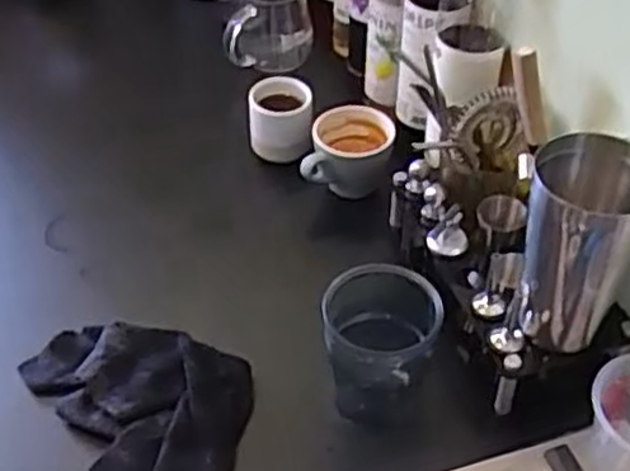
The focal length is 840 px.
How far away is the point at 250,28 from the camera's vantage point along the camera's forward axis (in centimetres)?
109.2

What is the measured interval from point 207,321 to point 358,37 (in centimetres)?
40.3

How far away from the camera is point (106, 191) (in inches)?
34.33

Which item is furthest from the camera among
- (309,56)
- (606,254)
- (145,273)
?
(309,56)

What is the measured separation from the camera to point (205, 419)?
663 mm

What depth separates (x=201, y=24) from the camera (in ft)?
3.926

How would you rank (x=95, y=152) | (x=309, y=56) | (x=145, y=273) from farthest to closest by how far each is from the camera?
(x=309, y=56) > (x=95, y=152) > (x=145, y=273)

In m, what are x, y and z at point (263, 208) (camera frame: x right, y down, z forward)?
(-0.054, -0.029, 0.883)

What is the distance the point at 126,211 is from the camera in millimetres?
860

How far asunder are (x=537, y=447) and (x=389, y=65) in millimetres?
440

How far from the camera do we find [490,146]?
76.4cm

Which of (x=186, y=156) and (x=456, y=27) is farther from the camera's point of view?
(x=186, y=156)

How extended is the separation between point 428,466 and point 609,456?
0.136m

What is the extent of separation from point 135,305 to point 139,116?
1.018ft

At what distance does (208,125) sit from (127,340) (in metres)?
0.333

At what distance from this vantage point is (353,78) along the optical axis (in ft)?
3.364

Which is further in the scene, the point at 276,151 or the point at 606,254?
the point at 276,151

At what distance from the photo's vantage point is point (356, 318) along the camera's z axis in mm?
685

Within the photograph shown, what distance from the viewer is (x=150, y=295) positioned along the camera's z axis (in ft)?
2.673

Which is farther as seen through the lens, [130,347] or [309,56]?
[309,56]

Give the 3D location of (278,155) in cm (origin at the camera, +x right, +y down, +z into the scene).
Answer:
(-3.9, -8.6, 89.5)

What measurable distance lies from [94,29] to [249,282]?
583 mm

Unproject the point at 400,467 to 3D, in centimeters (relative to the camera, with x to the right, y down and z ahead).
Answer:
(6.6, 17.9, 65.3)
